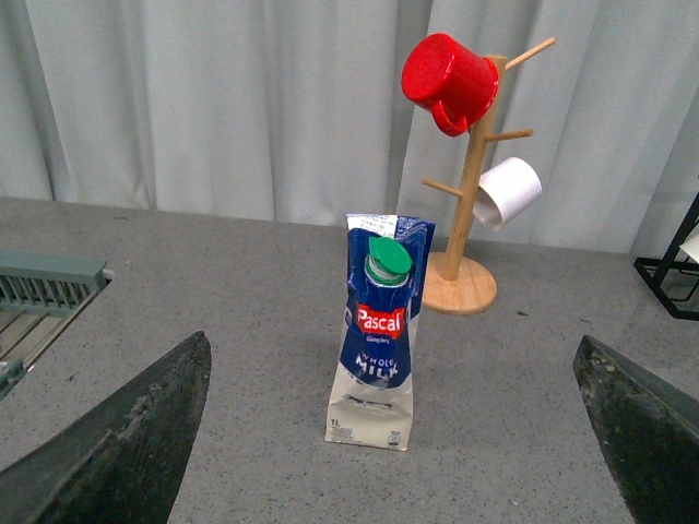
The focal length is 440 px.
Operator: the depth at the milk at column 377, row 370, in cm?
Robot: The camera is 30.7 cm from the milk at column 377, row 370.
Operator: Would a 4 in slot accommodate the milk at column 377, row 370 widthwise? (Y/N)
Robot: Y.
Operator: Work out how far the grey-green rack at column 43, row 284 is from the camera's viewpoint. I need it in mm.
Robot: Approximately 602 mm.
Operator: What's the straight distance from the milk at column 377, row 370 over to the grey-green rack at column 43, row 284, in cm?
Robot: It's about 53.8 cm.
